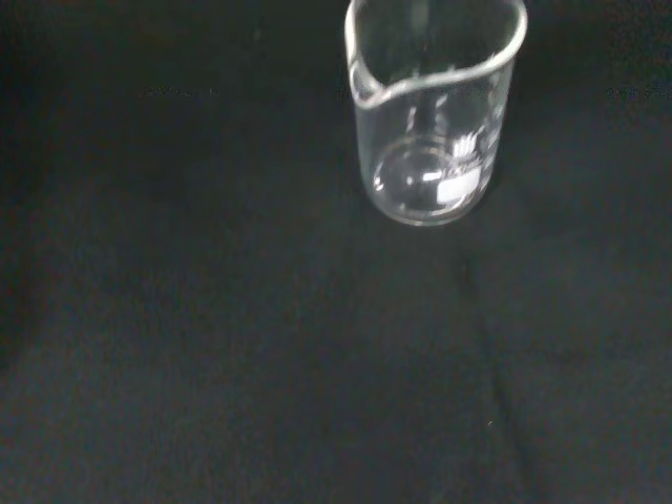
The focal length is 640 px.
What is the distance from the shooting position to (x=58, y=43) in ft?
1.01

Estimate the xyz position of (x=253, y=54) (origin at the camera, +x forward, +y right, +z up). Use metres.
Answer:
(0.297, -0.039, 0.092)

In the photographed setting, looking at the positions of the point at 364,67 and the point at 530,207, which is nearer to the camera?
the point at 364,67

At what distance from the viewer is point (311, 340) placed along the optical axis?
0.727ft

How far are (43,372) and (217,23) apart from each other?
17.9cm

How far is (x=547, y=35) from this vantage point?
11.39 inches

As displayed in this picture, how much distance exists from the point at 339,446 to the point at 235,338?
0.172 ft

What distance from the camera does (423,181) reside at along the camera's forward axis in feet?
0.71

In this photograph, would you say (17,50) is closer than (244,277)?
No

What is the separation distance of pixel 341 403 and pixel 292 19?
19.0 centimetres

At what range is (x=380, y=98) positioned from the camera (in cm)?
18.0

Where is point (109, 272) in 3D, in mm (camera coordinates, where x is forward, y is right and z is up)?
(241, -86, -7)

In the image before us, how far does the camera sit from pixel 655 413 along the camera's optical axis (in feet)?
0.66

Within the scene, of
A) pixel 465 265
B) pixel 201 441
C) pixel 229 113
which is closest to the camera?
pixel 201 441

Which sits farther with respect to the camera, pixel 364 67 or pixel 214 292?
pixel 214 292

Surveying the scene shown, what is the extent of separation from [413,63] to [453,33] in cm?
1.7

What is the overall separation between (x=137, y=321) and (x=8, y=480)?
0.206ft

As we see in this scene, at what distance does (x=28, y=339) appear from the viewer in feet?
0.75

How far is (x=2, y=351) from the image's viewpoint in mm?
228

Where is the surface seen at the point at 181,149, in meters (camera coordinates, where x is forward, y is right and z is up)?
(0.270, -0.066, 0.044)

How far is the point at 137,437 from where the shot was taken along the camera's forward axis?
8.21 inches

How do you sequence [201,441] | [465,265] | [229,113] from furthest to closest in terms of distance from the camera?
[229,113] > [465,265] > [201,441]

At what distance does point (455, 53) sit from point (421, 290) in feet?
0.27
